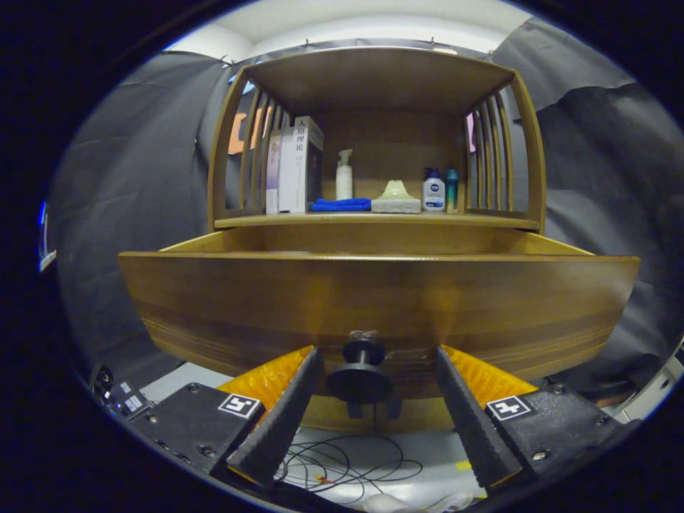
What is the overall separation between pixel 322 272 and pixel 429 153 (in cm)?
60.5

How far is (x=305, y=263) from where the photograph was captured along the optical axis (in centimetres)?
12.9

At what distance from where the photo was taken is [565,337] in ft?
0.37

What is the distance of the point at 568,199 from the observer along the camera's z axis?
0.51m

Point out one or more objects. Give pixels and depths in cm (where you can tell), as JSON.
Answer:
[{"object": "drawer", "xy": [377, 299], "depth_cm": 12.8}, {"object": "worktop", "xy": [377, 221]}]

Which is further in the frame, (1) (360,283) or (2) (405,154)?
(2) (405,154)

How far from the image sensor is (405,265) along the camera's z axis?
12.0 centimetres

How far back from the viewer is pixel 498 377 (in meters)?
0.08

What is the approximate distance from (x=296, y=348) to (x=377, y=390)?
0.219ft

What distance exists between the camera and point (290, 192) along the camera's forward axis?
487 millimetres

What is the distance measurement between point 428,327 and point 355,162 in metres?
0.59

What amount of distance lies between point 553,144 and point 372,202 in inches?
36.10

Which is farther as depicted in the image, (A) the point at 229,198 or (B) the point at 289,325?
(A) the point at 229,198

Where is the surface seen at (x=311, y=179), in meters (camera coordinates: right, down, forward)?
(-0.080, -0.208, 0.518)

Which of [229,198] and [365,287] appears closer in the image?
[365,287]

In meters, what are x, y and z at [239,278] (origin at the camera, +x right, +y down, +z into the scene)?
(-0.068, 0.016, 0.139)

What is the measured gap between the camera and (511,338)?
0.12 meters

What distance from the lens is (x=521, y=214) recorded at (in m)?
0.30
